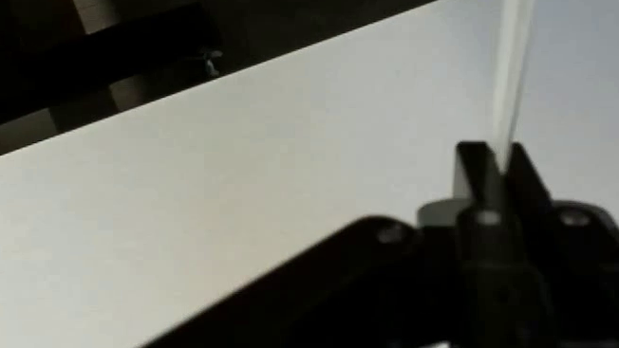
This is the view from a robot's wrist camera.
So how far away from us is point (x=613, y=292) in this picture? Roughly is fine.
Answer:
10cm
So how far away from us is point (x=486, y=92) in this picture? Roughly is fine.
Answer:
32cm
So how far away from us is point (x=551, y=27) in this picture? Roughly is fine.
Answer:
33cm
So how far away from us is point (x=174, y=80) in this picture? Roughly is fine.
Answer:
116cm
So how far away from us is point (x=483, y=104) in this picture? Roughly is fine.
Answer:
32cm
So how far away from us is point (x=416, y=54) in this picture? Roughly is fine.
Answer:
32cm
